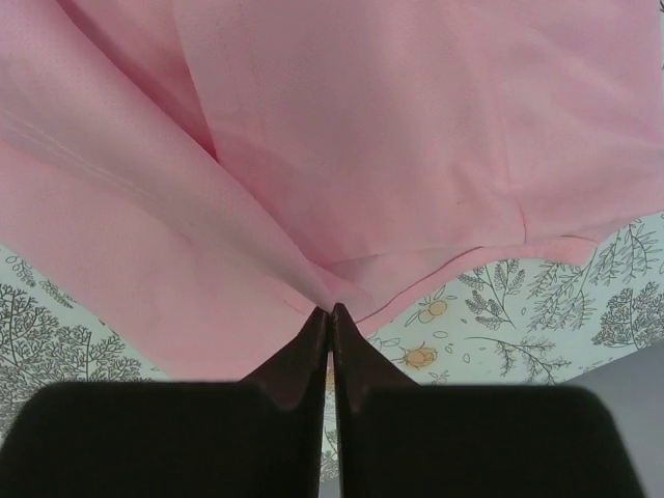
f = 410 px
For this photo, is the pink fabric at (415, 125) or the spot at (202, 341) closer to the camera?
The pink fabric at (415, 125)

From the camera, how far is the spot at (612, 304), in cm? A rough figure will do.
24 centimeters

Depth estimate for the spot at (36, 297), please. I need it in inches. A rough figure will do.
7 inches

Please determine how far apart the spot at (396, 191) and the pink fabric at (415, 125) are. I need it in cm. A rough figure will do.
3 centimeters

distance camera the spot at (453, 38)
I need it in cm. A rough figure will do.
14 centimeters

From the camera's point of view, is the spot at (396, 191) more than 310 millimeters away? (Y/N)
N

